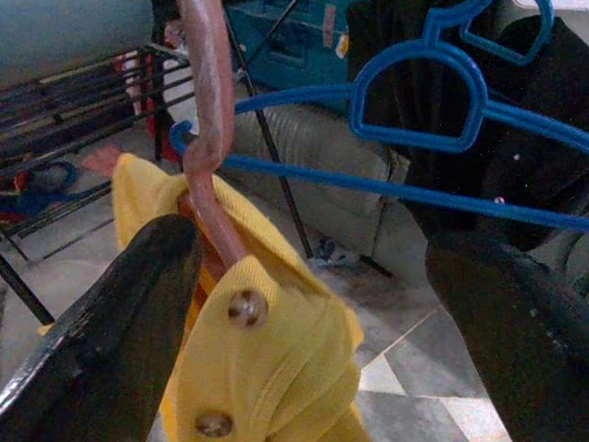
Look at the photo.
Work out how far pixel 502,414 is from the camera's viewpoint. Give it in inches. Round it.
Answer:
Maybe 3 inches.
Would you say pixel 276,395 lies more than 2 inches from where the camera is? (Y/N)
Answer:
Y
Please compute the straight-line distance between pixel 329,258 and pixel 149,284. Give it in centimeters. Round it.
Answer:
That's roughly 95 centimeters.
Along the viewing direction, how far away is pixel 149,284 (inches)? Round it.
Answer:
The depth is 3 inches.
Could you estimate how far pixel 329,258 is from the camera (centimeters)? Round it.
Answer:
Somewhere near 101 centimeters.
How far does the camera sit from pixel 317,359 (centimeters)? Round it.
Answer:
It's about 13 centimeters away.
